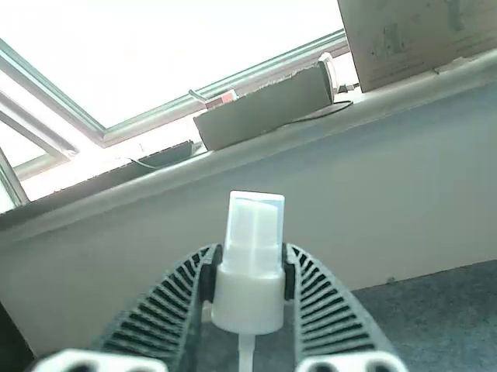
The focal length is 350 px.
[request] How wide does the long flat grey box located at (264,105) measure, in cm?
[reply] That'd be about 5 centimeters.
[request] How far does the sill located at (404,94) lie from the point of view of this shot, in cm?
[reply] 39 centimeters, roughly.
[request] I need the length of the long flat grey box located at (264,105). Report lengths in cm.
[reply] Roughly 17 centimeters at its longest.
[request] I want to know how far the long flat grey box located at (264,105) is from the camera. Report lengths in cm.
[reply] Roughly 42 centimeters.
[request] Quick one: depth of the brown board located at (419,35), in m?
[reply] Looks like 0.40 meters.
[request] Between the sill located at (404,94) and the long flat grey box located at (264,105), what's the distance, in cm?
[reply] Roughly 16 centimeters.
